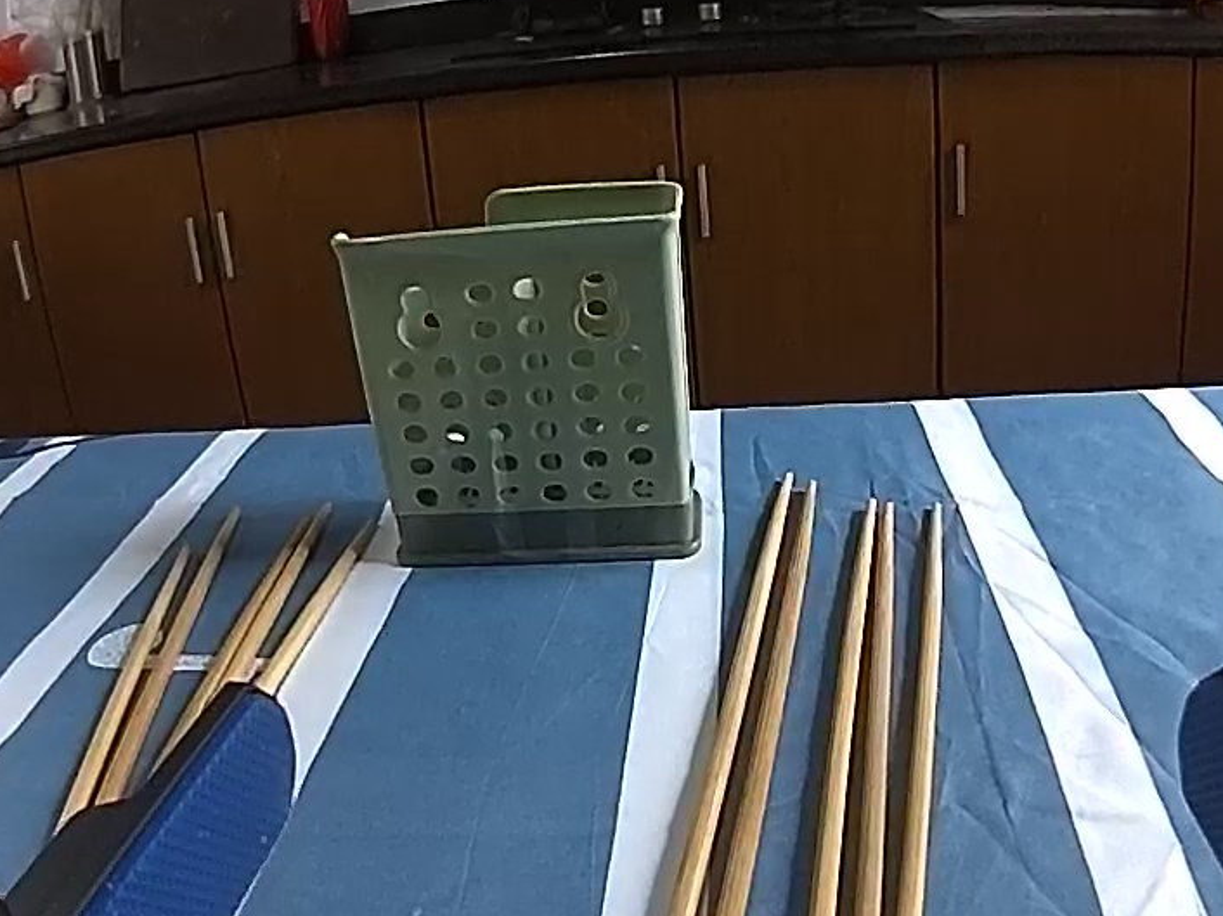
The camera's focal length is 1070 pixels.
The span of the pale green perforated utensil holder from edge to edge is 12.9 cm.
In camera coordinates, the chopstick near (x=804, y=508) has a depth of 46.1 cm.
